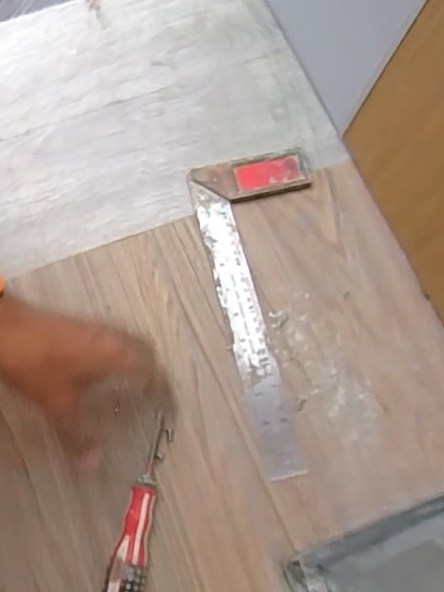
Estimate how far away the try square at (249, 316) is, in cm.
57.6
